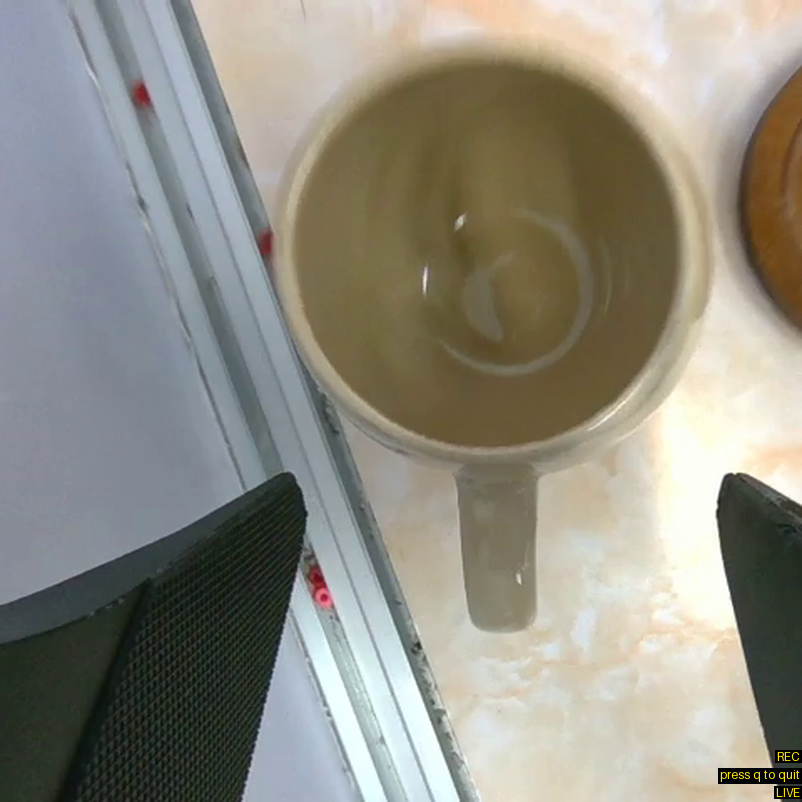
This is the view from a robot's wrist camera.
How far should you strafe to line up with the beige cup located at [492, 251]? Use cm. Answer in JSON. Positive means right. {"right_cm": -0.6}
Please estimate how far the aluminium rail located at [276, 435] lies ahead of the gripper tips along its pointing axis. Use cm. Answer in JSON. {"answer_cm": 8.4}
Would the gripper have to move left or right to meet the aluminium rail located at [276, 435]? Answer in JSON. {"answer": "left"}
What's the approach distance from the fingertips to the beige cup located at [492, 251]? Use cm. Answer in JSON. {"answer_cm": 10.2}
